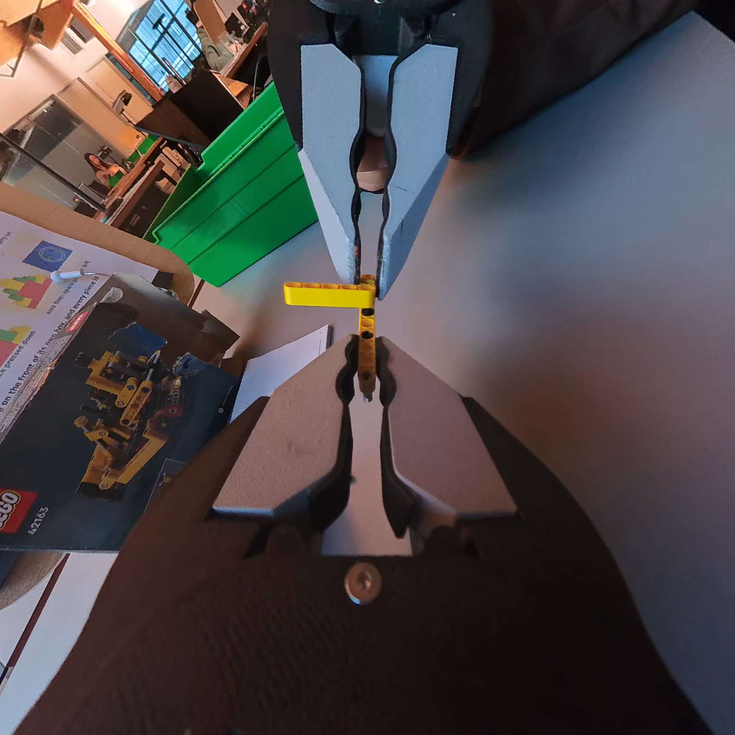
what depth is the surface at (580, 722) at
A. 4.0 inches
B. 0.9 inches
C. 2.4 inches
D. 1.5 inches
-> D
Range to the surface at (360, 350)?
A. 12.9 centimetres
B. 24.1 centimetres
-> A
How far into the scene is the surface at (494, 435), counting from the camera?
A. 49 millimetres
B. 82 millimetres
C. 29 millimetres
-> B
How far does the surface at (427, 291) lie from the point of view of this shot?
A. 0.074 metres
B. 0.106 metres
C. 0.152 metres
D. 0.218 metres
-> D
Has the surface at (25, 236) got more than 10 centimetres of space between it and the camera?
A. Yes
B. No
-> A
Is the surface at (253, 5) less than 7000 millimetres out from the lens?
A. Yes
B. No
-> A
